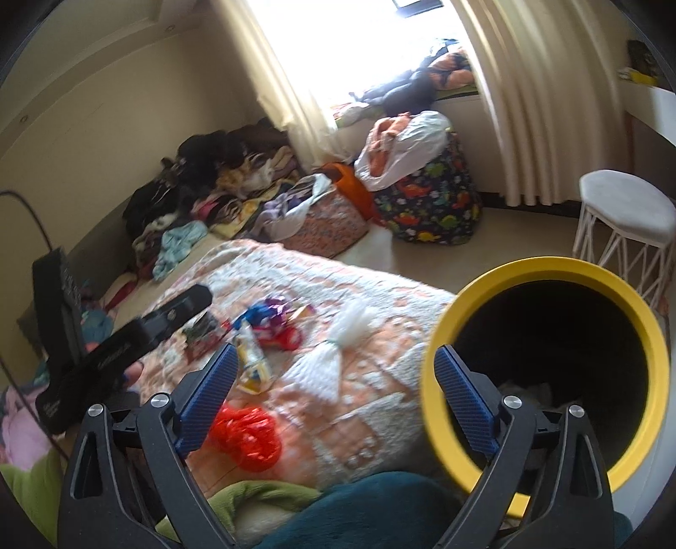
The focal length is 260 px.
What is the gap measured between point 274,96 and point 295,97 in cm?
30.3

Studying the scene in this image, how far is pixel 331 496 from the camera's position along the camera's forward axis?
161 mm

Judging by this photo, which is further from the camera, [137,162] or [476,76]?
[137,162]

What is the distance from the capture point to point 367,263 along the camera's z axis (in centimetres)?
135.0

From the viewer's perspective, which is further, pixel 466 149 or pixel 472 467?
pixel 466 149

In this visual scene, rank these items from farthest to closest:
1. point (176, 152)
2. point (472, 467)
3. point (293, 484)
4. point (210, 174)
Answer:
1. point (176, 152)
2. point (210, 174)
3. point (293, 484)
4. point (472, 467)

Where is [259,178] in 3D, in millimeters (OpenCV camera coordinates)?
(-529, -675, 1635)

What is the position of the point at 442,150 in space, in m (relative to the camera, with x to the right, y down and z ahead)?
(0.429, -0.518, 0.906)

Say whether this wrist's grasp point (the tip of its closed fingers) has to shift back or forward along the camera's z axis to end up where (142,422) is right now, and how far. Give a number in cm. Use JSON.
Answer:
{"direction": "back", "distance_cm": 7.5}

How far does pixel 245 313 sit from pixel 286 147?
1.70 meters

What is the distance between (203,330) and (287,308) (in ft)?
0.60

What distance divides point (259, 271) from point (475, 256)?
92.1 cm

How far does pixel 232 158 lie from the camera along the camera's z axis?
150.5cm

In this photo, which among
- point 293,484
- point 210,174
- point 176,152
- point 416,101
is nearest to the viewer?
point 293,484

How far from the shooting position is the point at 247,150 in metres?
1.59

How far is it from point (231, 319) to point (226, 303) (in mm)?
75

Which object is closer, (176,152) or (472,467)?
(472,467)

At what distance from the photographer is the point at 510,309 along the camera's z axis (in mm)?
253

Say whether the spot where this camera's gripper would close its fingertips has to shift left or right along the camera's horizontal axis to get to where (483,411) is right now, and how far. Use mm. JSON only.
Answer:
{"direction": "right", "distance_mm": 47}

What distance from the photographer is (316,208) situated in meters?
1.40

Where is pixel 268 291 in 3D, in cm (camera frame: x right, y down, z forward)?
(-12.3, 2.6, 46.1)

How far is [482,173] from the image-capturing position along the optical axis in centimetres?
109.9

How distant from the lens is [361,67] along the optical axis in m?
1.46

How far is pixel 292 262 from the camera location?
0.52m

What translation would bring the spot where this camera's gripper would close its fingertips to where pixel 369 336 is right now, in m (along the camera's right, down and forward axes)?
(0.038, 0.034, 0.173)

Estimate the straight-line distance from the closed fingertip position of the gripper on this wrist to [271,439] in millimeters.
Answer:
151

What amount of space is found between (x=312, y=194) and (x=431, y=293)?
124.8 centimetres
